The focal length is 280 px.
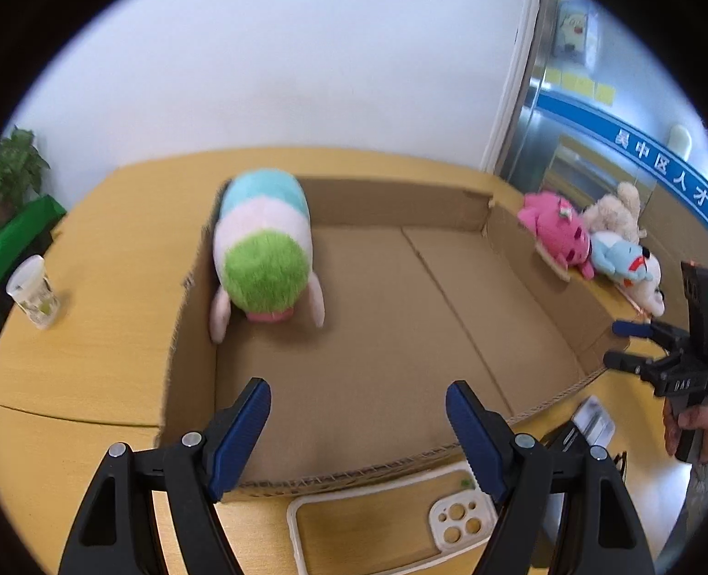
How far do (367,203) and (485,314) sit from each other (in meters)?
0.225

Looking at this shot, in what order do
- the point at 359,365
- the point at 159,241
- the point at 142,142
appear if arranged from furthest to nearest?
the point at 142,142
the point at 159,241
the point at 359,365

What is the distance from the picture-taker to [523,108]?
0.774 metres

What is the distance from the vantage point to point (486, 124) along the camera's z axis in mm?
841

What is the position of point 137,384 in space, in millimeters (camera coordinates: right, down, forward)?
(-194, 82, 185)

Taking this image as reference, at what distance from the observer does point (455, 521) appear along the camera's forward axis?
0.474 ft

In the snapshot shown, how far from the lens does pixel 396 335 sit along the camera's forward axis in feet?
0.893

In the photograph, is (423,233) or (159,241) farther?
(423,233)

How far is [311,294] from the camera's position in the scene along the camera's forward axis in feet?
0.756

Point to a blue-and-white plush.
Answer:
[629, 265]

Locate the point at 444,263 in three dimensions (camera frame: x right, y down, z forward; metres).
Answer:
(0.128, -0.035, 0.384)

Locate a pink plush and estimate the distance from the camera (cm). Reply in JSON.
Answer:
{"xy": [558, 233], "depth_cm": 45.4}

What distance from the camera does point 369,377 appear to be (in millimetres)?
232

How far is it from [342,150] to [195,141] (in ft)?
1.478

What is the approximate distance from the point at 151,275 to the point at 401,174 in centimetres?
60.8

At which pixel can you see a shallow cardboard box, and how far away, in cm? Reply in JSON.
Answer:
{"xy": [466, 208], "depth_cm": 45.1}

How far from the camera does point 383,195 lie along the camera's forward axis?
39.9 centimetres

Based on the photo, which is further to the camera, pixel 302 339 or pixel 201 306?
pixel 302 339

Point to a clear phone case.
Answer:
[383, 524]

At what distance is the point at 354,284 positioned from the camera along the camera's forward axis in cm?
31.7

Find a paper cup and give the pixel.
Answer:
(35,293)

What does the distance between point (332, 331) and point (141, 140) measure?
85.0 cm

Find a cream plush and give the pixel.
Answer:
(615, 212)
